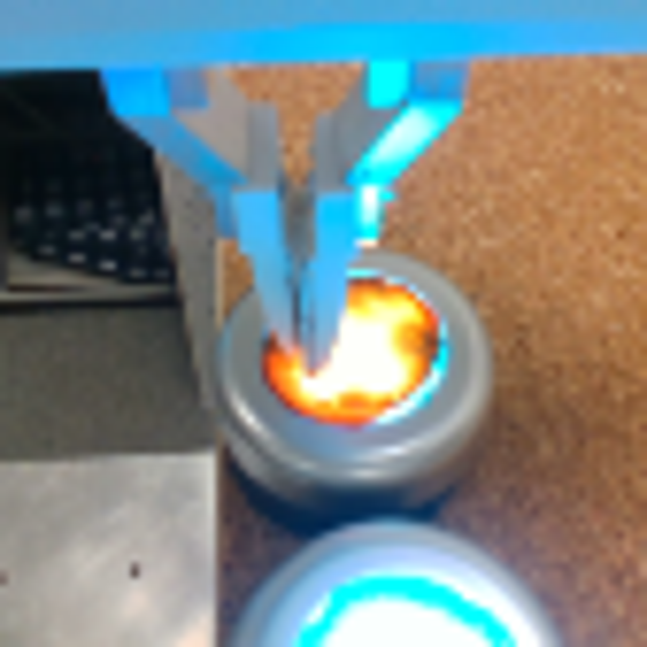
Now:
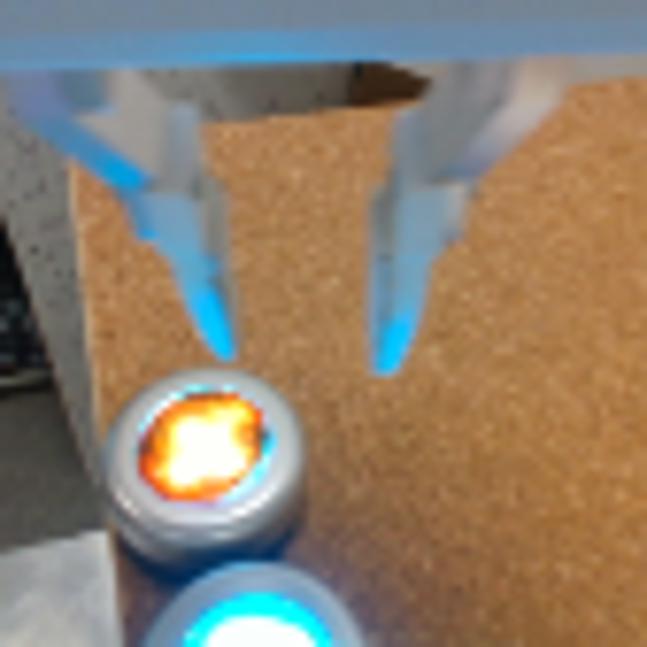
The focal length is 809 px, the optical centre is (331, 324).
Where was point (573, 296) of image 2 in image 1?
out of view
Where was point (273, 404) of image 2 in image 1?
[455, 307]
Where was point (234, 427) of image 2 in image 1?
[397, 329]
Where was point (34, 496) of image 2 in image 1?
[149, 409]
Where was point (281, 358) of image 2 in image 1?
[457, 260]
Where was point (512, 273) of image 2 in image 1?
out of view
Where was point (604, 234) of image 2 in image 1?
out of view
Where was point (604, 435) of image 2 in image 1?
out of view
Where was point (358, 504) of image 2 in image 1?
[548, 466]
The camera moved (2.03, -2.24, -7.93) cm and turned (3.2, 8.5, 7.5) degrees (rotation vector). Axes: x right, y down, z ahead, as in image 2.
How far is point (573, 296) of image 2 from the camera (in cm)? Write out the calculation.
In image 1: out of view, so can't triangulate
Depth by eye ≈ 36.5 cm
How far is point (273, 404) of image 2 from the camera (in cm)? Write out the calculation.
In image 1: (455, 307)
Lens distortion: small
With the camera's turn undone = (455, 307) rotated by (-3.2, -8.5, -7.5) degrees = (334, 344)
Disparity in x = 334 - 273 = 61 px
Pixels from centre = 334 - 331 = 3 px
Depth = (focal length * move right - pixels from centre * move ahead) / disparity = (809 * 2.03 - 3 * (-7.93)) / 61 = (1642.27 - (-23.79)) / 61 = 1666.06 / 61 = 27.3 cm
